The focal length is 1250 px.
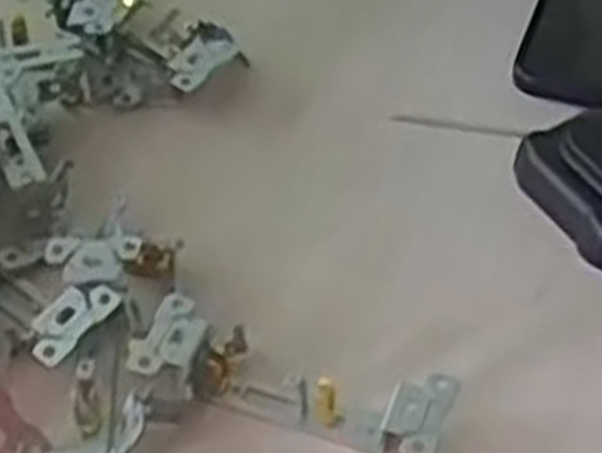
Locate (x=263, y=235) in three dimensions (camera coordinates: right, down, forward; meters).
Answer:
(-0.014, 0.003, 0.490)

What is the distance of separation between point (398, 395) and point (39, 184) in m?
0.16

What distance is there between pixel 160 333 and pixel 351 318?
8.1 cm

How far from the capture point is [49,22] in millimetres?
549

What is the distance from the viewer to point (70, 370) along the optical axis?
1.414 ft

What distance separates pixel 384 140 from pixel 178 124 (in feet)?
0.28

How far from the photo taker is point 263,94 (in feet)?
1.76

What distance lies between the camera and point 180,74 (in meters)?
0.51

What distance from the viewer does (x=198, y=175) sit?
502 mm

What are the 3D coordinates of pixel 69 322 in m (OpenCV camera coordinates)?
(-0.078, 0.032, 0.430)

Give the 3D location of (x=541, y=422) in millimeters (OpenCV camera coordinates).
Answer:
(84, 68, 434)

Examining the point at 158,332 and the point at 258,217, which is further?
the point at 258,217

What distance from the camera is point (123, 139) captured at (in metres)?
0.52

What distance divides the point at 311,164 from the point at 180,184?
0.179 feet

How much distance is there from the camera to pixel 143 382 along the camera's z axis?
0.42 meters

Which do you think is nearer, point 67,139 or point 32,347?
point 32,347

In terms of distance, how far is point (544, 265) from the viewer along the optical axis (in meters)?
0.48

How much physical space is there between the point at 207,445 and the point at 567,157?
0.18 m

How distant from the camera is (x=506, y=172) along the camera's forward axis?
1.636 feet

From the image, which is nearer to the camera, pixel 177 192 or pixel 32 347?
pixel 32 347

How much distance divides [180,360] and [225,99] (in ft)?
0.48
